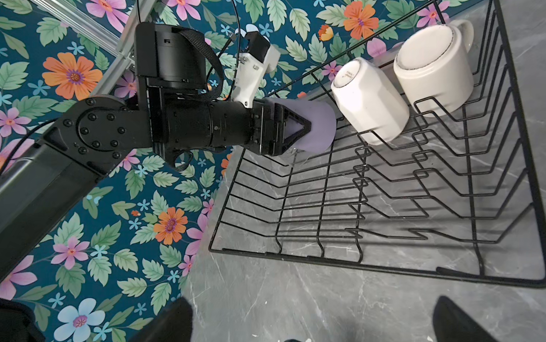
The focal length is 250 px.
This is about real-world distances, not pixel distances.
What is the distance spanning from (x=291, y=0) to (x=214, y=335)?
66.5cm

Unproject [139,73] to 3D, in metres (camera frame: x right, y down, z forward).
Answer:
(-0.133, -0.094, 0.273)

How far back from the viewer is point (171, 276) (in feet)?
2.615

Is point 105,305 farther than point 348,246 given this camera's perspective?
Yes

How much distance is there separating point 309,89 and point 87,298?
2.470 feet

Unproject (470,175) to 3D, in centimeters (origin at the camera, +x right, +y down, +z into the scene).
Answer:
(24.4, 0.5, 27.6)

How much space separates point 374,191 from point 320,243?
0.124 metres

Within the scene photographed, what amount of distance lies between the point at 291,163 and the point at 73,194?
15.82 inches

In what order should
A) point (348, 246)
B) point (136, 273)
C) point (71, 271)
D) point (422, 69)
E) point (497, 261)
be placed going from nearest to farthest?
point (497, 261) → point (422, 69) → point (348, 246) → point (71, 271) → point (136, 273)

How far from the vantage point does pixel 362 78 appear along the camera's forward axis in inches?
12.11

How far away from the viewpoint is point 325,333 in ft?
1.148

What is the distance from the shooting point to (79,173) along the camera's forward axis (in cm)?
26.5

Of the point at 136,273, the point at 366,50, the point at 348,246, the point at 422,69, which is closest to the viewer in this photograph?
the point at 422,69

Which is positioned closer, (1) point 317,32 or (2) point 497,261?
(2) point 497,261

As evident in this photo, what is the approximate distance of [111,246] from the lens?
28.42 inches

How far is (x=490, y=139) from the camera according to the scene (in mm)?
277

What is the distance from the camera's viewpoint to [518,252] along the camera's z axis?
223mm

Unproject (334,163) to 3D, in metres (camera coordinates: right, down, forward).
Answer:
(0.122, -0.014, 0.464)

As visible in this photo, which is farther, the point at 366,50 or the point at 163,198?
the point at 163,198

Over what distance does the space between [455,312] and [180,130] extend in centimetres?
28.1

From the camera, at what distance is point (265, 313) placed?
1.498ft

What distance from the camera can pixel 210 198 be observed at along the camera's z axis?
900mm

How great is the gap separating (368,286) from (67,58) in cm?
85.7
